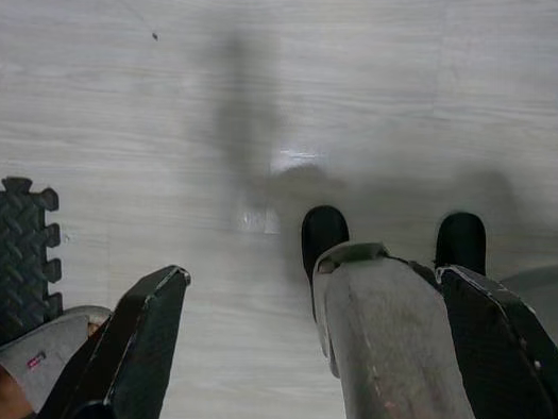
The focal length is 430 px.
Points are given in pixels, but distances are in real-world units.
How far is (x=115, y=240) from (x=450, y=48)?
57.1cm

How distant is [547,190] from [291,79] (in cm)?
42.0

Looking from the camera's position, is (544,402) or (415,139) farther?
(415,139)

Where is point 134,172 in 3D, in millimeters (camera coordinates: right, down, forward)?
(-217, -55, 650)

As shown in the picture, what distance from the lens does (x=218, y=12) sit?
0.61 meters

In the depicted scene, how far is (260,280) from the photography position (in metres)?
0.67

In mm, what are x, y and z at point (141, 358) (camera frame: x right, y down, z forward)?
(-25, 27, 78)

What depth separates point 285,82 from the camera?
0.62 meters

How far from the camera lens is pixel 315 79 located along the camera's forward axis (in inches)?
24.54

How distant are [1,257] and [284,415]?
50.9cm

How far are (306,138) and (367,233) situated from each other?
17.1 centimetres

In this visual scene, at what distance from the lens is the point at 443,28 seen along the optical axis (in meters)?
0.61

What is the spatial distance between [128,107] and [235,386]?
0.47 metres

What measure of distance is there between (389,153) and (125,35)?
0.42 m

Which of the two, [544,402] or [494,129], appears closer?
[544,402]

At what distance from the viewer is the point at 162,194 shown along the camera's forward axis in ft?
2.14

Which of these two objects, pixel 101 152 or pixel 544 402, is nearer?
pixel 544 402

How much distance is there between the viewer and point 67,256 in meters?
0.67

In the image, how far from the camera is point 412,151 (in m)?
0.64

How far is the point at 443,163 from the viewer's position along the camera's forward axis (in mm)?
640

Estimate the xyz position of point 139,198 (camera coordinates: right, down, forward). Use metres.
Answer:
(-0.210, -0.017, 0.656)
